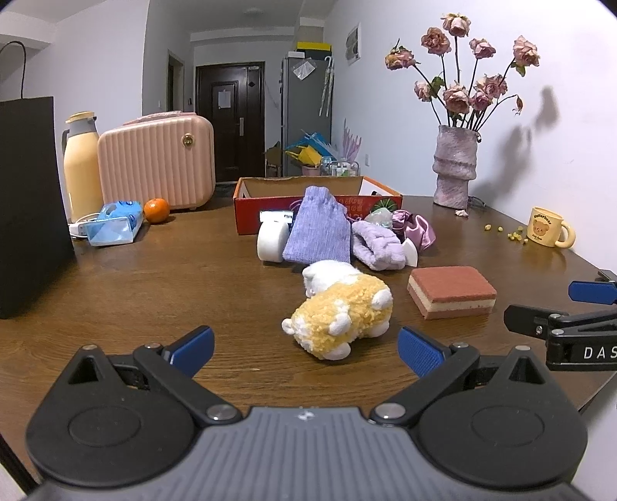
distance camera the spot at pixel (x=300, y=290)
It's 0.363 m away.
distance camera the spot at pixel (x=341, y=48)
It's 2.320 m away.
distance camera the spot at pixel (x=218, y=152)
It's 4.596 m away.
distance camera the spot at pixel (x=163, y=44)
It's 2.395 m away.
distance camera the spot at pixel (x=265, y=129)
It's 4.560 m away.
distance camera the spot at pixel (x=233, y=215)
It's 0.632 m away.
